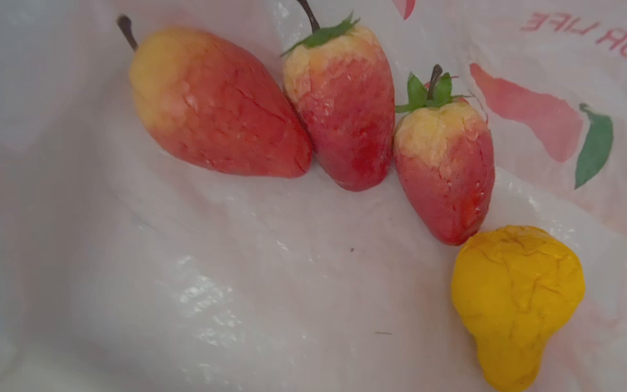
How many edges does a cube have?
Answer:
A cube has 12 edges.
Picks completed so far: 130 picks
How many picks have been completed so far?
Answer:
So far, 130 picks have been completed.
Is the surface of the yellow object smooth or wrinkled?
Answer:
Wrinkled and creased.
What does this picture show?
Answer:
It shows three red-and-yellow fruit-like objects and one yellow one resting on a pale printed plastic sheet or bag.
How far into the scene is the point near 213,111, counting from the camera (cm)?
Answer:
The depth is 14.8 cm.
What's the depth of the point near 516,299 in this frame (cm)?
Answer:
Its depth is about 14.7 cm.
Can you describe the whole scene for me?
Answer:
Four fruit-like objects lie on a pale, shiny plastic sheet or bag with printed pictures and lettering on it. Three are red fading to yellow at the stem end, and the fourth is plain yellow and wider at one end. The lower left part of the sheet is mostly empty.
